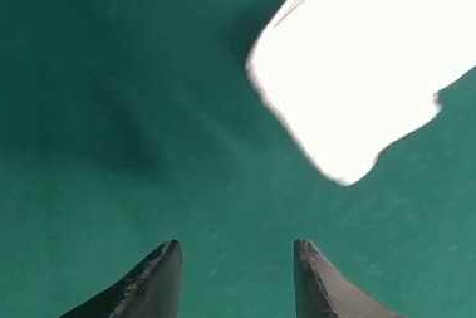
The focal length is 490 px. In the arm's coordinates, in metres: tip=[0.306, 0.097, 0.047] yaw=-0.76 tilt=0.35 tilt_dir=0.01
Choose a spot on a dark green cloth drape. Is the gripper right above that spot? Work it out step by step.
Dark green cloth drape: pixel (60, 13)
Going straight down, the gripper lands at: (218, 184)
Offset right in the picture ≈ -0.039 m
Offset up in the picture ≈ 0.064 m
Picture right, in the arm's axes = (cos(yaw), sin(yaw)) = (cos(-0.76), sin(-0.76)) = (0.725, -0.689)
Picture up, in the arm's axes = (-sin(yaw), cos(yaw)) = (0.689, 0.725)
Move = offset right * picture right + offset up * picture up = -0.039 * (0.725, -0.689) + 0.064 * (0.689, 0.725) = (0.016, 0.073) m
Goal = tip + move = (0.306, 0.097) + (0.016, 0.073) = (0.322, 0.170) m
Length of the move = sqrt(0.016^2 + 0.073^2) = 0.075 m
Lined up (within 0.02 m)? 0.075 >= 0.02, so no
